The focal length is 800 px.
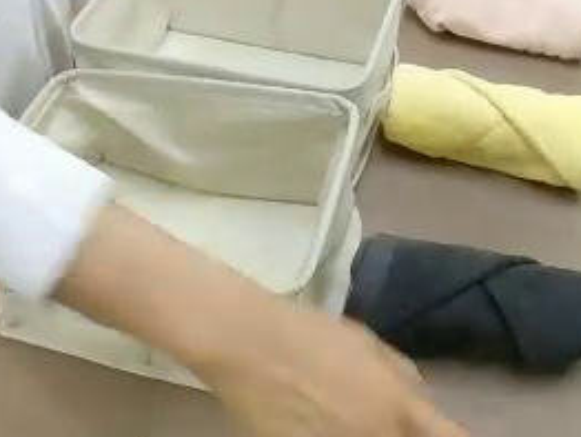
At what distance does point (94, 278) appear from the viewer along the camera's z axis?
0.415 meters

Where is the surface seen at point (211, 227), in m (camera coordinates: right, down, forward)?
(-0.071, 0.008, 0.722)

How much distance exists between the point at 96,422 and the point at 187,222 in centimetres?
20.7

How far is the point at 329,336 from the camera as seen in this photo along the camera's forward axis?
1.369ft

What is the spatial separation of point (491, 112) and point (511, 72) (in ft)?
0.583

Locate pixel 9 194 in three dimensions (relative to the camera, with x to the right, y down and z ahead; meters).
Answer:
(-0.149, -0.014, 0.410)

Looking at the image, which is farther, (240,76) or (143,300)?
(240,76)

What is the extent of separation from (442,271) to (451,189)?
181 millimetres

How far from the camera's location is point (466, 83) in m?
0.768

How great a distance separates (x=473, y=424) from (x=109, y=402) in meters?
0.285

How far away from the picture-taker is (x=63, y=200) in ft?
1.359

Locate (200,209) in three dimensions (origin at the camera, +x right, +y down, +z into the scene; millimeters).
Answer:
(-83, -8, 735)

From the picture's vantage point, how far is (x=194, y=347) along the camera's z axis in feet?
1.350

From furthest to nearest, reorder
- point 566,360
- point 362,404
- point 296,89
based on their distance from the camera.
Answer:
point 296,89 > point 566,360 > point 362,404

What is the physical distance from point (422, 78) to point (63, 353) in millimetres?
424

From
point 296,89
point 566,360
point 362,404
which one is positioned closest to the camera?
point 362,404

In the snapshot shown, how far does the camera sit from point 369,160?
792 millimetres

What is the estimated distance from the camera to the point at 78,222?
413 millimetres

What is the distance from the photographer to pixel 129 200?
0.741 m

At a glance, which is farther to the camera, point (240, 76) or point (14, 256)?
point (240, 76)

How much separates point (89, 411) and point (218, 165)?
0.247 m

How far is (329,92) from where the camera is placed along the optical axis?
65.5cm

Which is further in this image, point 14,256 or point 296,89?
point 296,89
